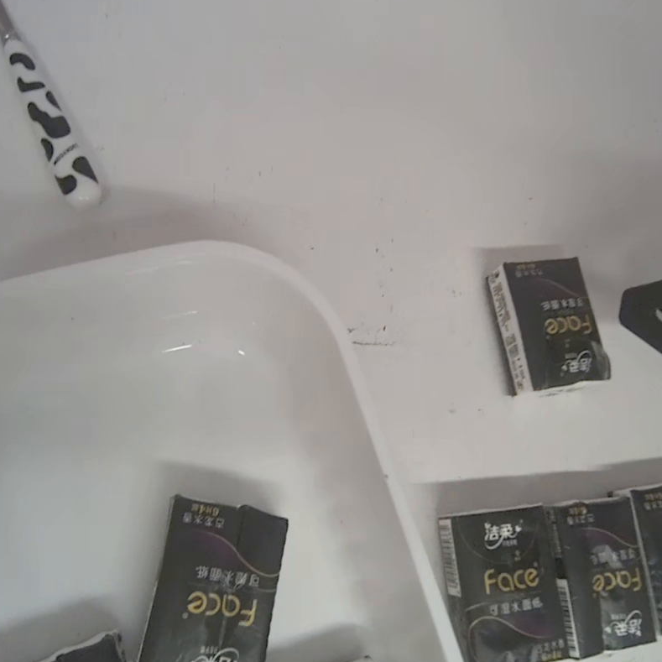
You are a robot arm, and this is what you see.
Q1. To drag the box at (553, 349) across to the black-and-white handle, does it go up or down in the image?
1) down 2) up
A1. 2

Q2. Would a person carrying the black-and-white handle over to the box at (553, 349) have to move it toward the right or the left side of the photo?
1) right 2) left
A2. 1

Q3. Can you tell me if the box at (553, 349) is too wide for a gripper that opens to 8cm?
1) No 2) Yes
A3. 1

